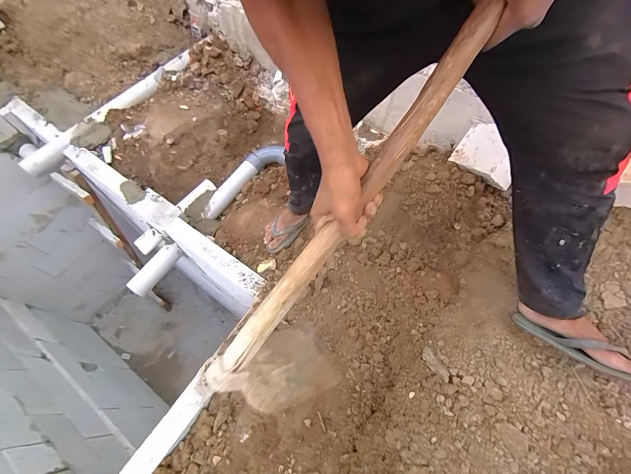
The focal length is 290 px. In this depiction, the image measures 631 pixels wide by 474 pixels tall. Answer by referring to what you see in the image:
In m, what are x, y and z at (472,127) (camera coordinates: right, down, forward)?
(0.536, -0.373, 0.985)

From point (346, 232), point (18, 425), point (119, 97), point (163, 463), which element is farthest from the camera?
point (119, 97)

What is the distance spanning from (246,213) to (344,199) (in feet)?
2.920

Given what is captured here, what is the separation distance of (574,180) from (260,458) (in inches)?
35.80

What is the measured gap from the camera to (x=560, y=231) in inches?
21.39

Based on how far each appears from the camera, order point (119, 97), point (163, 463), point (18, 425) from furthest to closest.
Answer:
1. point (119, 97)
2. point (18, 425)
3. point (163, 463)

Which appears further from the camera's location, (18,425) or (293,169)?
(18,425)

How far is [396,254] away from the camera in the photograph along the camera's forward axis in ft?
2.917

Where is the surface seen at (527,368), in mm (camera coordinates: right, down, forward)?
(482, 299, 656)

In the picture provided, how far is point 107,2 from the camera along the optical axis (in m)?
1.558

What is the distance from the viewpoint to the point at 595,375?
63.2 cm

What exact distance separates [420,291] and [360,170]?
1.817 ft

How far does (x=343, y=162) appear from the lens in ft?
1.175

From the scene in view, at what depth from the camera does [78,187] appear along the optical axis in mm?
1372

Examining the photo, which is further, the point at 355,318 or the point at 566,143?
the point at 355,318

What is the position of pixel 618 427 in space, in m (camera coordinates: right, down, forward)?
(0.603, 0.378, 0.576)

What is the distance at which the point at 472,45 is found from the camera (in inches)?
13.07

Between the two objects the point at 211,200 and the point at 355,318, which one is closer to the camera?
the point at 355,318

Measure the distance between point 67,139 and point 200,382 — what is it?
1221 mm

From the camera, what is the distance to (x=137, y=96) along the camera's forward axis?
1.404 metres

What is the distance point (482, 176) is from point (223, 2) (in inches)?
57.21

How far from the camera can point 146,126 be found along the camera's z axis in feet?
4.357

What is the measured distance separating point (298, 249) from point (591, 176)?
767 millimetres
